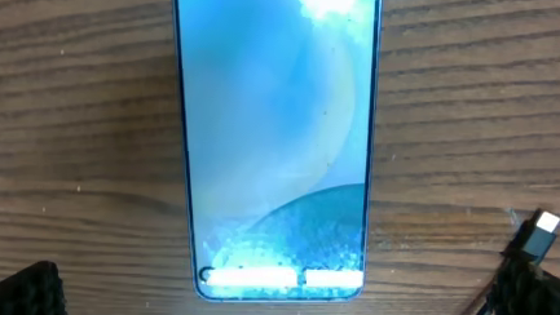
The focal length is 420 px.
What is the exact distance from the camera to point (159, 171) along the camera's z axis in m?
0.179

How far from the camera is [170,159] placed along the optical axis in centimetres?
17.7

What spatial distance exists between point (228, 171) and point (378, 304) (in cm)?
9.9

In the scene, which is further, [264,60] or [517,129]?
[517,129]

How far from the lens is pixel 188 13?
0.490 feet

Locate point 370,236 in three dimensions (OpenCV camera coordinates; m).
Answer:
(0.040, 0.035, 0.192)

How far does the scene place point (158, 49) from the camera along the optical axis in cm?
16.2

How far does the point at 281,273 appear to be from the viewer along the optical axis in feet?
0.613

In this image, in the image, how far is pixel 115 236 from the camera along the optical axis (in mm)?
189

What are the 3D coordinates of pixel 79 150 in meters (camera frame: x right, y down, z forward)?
(-0.085, -0.003, 0.174)

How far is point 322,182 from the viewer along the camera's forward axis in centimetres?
17.3

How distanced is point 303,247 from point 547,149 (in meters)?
0.111

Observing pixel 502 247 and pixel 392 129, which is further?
pixel 502 247

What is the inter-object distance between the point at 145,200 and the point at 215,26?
0.082 meters

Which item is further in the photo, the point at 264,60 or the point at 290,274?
the point at 290,274

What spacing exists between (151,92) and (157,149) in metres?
0.024

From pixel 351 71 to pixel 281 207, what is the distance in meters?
0.062

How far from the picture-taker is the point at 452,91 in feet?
0.558

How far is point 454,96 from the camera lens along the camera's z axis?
171 millimetres

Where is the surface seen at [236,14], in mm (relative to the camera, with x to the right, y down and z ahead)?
(-16, -52, 150)

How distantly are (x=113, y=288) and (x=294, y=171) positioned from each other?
0.344ft
